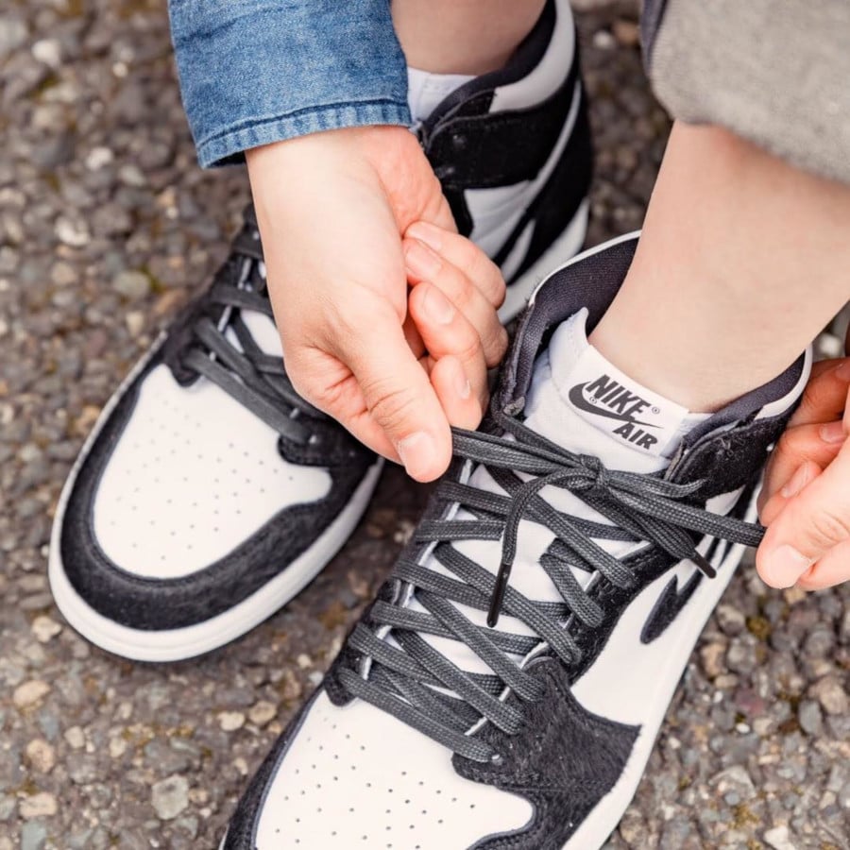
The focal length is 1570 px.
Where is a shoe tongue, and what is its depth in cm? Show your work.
Position in the image: (601, 406)
Endpoints: (536, 363), (671, 453)
Apparent size = sqrt((671 - 536)^2 + (453 - 363)^2) = 162 px
Real size ≈ 5.3 cm
Depth = focal length * real size / apparent size = 1570 * 5.3 / 162 = 51.4 cm
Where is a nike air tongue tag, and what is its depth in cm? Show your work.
Position in the image: (614, 397)
Endpoints: (552, 344), (671, 446)
Apparent size = sqrt((671 - 552)^2 + (446 - 344)^2) = 157 px
Real size ≈ 5.1 cm
Depth = focal length * real size / apparent size = 1570 * 5.1 / 157 = 51.0 cm
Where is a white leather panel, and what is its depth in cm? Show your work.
Position in the image: (192, 481)
Endpoints: (95, 534), (277, 435)
Apparent size = sqrt((277 - 95)^2 + (534 - 435)^2) = 207 px
Real size ≈ 7.9 cm
Depth = focal length * real size / apparent size = 1570 * 7.9 / 207 = 59.9 cm
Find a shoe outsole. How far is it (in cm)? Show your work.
Position in the image: (217, 623)
Endpoints: (53, 595), (353, 530)
Apparent size = sqrt((353 - 53)^2 + (595 - 530)^2) = 307 px
Real size ≈ 11.8 cm
Depth = focal length * real size / apparent size = 1570 * 11.8 / 307 = 60.3 cm
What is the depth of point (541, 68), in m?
0.594
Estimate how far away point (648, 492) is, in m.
0.519
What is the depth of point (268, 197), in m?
0.520
